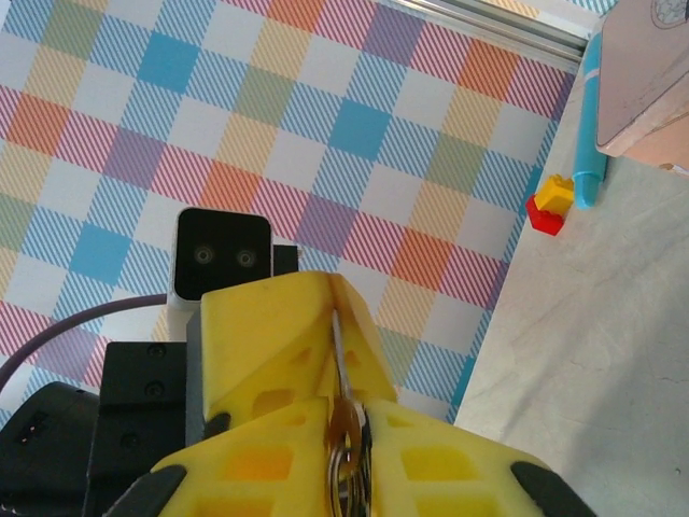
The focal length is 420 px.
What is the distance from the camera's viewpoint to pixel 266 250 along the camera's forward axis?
192 mm

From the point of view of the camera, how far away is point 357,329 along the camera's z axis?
98 mm

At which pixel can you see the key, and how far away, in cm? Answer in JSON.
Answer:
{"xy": [338, 355], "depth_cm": 9.6}

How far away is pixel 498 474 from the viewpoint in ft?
0.200

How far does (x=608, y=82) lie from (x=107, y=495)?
443 mm

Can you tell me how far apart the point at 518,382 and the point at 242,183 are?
520mm

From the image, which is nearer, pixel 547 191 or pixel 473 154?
pixel 547 191

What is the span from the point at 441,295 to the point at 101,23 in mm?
753

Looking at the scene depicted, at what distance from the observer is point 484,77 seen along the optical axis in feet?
2.392

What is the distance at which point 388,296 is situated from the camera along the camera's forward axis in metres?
0.725

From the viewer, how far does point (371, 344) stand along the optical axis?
103mm

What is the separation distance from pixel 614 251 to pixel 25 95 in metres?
0.913

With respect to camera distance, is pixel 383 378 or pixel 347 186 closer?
pixel 383 378

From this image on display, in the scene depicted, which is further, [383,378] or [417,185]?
[417,185]

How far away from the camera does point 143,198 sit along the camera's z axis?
72.4cm

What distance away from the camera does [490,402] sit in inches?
22.03

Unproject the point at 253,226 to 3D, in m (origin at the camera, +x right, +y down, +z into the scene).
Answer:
(-0.039, -0.015, 0.191)

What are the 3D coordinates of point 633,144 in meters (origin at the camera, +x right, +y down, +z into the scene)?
(0.226, -0.088, 0.322)
